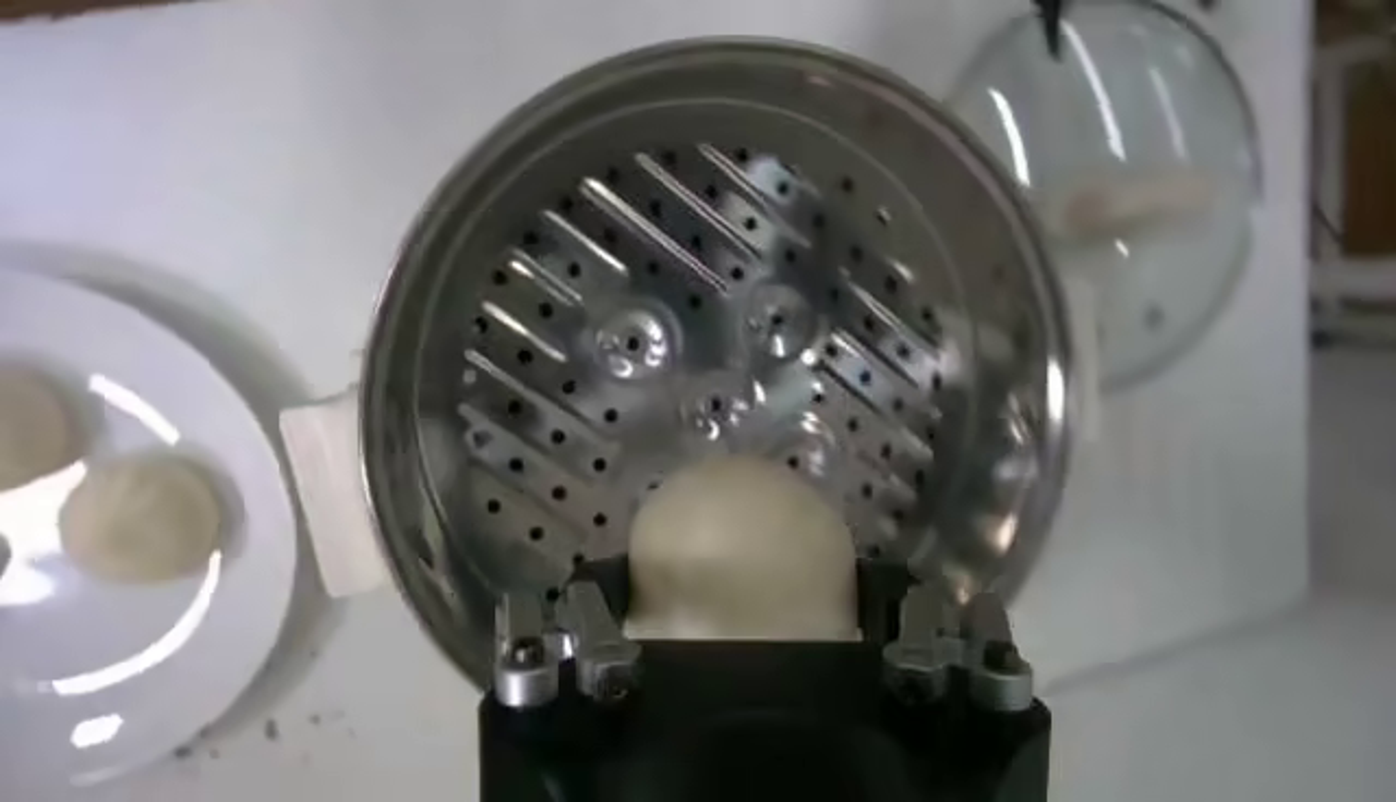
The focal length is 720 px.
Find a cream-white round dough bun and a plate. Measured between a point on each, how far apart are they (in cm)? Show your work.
Cream-white round dough bun: pixel (142, 511), depth ≈ 43.8 cm
Plate: pixel (134, 661), depth ≈ 45.0 cm
Difference in the image plane ≈ 9.8 cm
Depth difference = 45.0 − 43.8 = 1.2 cm
Straight-line distance = √(difference in the image plane² + depth difference²) = √(9.8² + 1.2²) = 9.9 cm
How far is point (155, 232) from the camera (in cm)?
41.8
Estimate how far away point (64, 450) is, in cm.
42.6
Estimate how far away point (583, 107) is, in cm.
27.3
